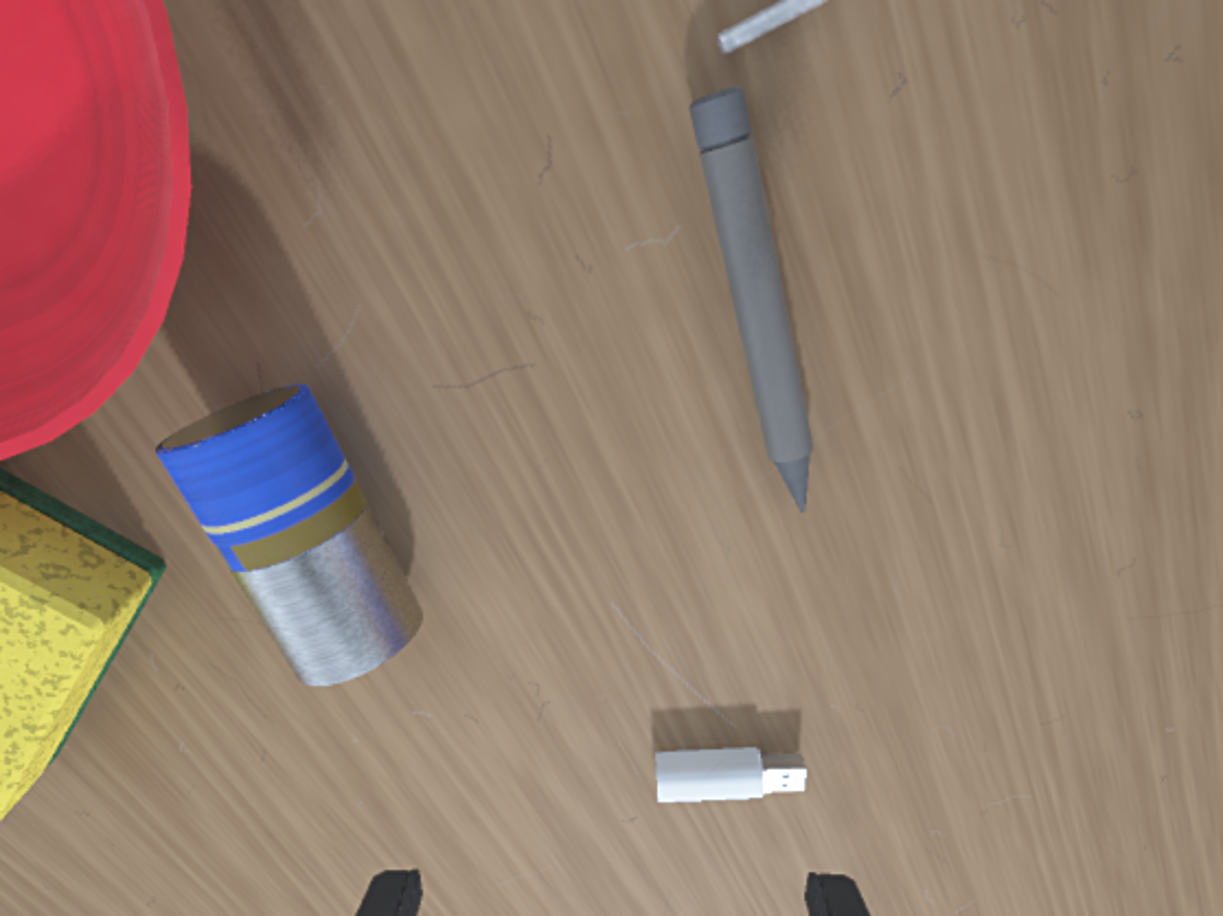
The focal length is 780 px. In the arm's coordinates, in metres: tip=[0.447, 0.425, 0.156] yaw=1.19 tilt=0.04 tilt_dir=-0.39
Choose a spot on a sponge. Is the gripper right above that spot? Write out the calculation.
Sponge: pixel (5, 634)
Going straight down, the gripper lands at: (614, 640)
Gap right in the picture: about -0.136 m
Gap up in the picture: about 0.022 m
Picture right, in the arm's axes = (cos(yaw), sin(yaw)) = (cos(1.19), sin(1.19)) = (0.372, 0.928)
Picture up, in the arm's axes = (-sin(yaw), cos(yaw)) = (-0.928, 0.372)
Move = gap right * picture right + gap up * picture up = -0.136 * (0.372, 0.928) + 0.022 * (-0.928, 0.372) = (-0.071, -0.118) m
New position = tip + move = (0.447, 0.425) + (-0.071, -0.118) = (0.376, 0.307) m
Distance to move = sqrt((-0.071)^2 + (-0.118)^2) = 0.138 m
Lined up (within 0.02 m)? 0.138 >= 0.02, so no
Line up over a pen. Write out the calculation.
Pen: pixel (755, 281)
Going straight down, the gripper lands at: (614, 640)
Gap right in the picture: about 0.028 m
Gap up in the picture: about 0.095 m
Picture right, in the arm's axes = (cos(yaw), sin(yaw)) = (cos(1.19), sin(1.19)) = (0.372, 0.928)
Picture up, in the arm's axes = (-sin(yaw), cos(yaw)) = (-0.928, 0.372)
Move = gap right * picture right + gap up * picture up = 0.028 * (0.372, 0.928) + 0.095 * (-0.928, 0.372) = (-0.078, 0.061) m
New position = tip + move = (0.447, 0.425) + (-0.078, 0.061) = (0.369, 0.486) m
Distance to move = sqrt((-0.078)^2 + 0.061^2) = 0.099 m
Already lined up (within 0.02 m)? 0.099 >= 0.02, so no
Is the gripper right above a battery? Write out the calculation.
Battery: pixel (296, 533)
Going straight down, the gripper lands at: (614, 640)
Gap right in the picture: about -0.066 m
Gap up in the picture: about 0.048 m
Picture right, in the arm's axes = (cos(yaw), sin(yaw)) = (cos(1.19), sin(1.19)) = (0.372, 0.928)
Picture up, in the arm's axes = (-sin(yaw), cos(yaw)) = (-0.928, 0.372)
Move = gap right * picture right + gap up * picture up = -0.066 * (0.372, 0.928) + 0.048 * (-0.928, 0.372) = (-0.069, -0.043) m
New position = tip + move = (0.447, 0.425) + (-0.069, -0.043) = (0.378, 0.382) m
Distance to move = sqrt((-0.069)^2 + (-0.043)^2) = 0.081 m
Lined up (within 0.02 m)? 0.081 >= 0.02, so no
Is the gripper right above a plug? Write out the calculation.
Plug: pixel (726, 774)
Going straight down, the gripper lands at: (614, 640)
Gap right in the picture: about 0.031 m
Gap up in the picture: about -0.037 m
Picture right, in the arm's axes = (cos(yaw), sin(yaw)) = (cos(1.19), sin(1.19)) = (0.372, 0.928)
Picture up, in the arm's axes = (-sin(yaw), cos(yaw)) = (-0.928, 0.372)
Move = gap right * picture right + gap up * picture up = 0.031 * (0.372, 0.928) + (-0.037) * (-0.928, 0.372) = (0.046, 0.015) m
New position = tip + move = (0.447, 0.425) + (0.046, 0.015) = (0.493, 0.440) m
Distance to move = sqrt(0.046^2 + 0.015^2) = 0.048 m
Lined up (within 0.02 m)? 0.048 >= 0.02, so no
